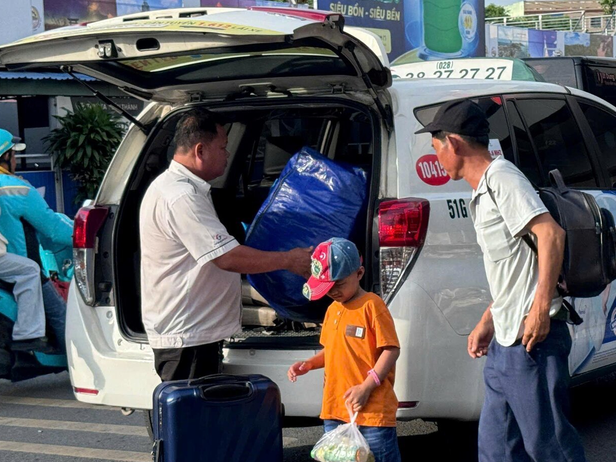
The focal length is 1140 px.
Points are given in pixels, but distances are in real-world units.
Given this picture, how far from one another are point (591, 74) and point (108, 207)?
8882mm

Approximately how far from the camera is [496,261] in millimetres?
4114

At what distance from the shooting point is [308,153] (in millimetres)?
5179

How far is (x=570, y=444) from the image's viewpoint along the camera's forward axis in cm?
405

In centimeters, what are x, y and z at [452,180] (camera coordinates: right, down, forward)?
(62, -22, 490)

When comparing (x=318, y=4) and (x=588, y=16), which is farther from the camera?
(x=588, y=16)

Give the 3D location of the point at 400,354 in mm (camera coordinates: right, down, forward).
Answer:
(374, 503, 4611)

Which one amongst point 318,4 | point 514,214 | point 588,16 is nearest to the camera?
point 514,214

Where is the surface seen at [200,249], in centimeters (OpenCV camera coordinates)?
(-42, 7, 448)

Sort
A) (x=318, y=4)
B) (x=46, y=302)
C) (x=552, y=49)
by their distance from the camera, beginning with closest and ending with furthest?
(x=46, y=302), (x=318, y=4), (x=552, y=49)

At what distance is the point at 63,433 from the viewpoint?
6881 mm

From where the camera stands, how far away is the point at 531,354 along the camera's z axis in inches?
158

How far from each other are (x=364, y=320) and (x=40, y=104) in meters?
24.1

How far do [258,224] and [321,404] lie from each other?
933mm

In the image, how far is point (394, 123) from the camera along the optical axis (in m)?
4.88

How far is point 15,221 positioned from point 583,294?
475cm

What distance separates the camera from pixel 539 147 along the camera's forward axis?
18.4ft

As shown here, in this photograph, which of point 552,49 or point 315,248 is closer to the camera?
point 315,248

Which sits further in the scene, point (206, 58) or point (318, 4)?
point (318, 4)

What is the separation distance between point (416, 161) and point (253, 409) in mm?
1258

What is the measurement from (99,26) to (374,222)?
1372 millimetres

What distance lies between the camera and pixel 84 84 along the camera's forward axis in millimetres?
5129

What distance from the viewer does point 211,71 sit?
17.2 ft
